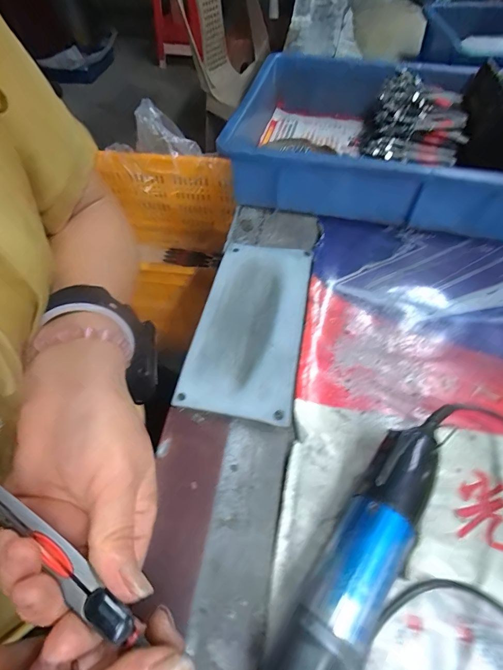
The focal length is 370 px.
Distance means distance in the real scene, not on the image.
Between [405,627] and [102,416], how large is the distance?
0.703 ft

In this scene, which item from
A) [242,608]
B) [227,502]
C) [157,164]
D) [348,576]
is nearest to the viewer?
[348,576]

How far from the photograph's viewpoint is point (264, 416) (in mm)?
288

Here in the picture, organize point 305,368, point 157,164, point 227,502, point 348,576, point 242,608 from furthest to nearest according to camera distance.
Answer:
point 157,164
point 305,368
point 227,502
point 242,608
point 348,576

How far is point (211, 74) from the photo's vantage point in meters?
1.276

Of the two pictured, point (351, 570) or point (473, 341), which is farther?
point (473, 341)

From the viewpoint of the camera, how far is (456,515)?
0.254 meters

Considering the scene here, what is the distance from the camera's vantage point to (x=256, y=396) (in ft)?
0.970

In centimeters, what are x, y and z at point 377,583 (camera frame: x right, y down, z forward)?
(6.8, 13.4, 19.9)

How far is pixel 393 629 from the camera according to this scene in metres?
0.216

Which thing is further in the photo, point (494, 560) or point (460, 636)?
point (494, 560)

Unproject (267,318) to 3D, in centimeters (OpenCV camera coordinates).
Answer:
(1.5, -1.6, 34.5)

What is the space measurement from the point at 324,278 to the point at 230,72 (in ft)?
4.309

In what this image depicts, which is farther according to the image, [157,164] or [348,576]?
[157,164]

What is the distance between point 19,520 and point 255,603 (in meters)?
0.146

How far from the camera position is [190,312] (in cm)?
65.5

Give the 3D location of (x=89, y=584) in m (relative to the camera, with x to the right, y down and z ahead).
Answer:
(-0.073, 0.112, 0.166)

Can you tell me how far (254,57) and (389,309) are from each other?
151.2cm

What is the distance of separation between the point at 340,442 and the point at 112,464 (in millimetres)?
172

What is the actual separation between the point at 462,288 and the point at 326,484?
0.250 metres

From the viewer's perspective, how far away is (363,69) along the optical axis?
0.580 m

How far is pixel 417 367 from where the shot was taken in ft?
1.060

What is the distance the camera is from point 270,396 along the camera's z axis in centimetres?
29.6
